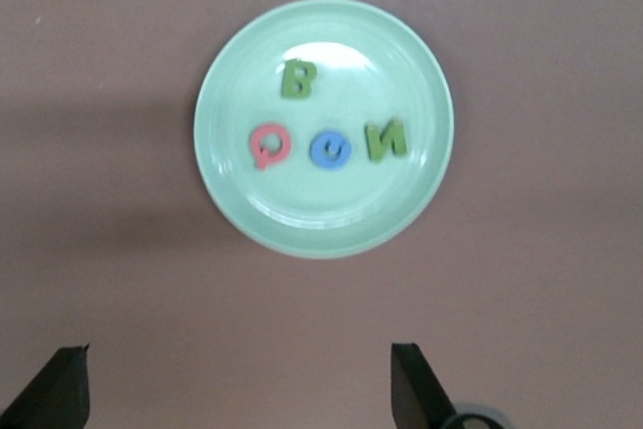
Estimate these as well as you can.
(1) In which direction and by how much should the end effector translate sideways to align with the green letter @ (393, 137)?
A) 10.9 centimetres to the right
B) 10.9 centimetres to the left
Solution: A)
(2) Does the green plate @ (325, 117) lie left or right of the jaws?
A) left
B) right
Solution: B)
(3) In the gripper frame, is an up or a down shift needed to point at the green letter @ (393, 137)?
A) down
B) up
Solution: B)
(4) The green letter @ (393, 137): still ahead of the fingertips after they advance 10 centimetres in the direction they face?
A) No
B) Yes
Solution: B)
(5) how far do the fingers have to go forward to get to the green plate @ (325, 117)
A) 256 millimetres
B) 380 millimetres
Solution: A)
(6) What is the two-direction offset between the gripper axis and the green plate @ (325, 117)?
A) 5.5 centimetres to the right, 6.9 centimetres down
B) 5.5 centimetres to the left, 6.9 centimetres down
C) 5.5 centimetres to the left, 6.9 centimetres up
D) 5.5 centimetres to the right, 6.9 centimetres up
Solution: D)
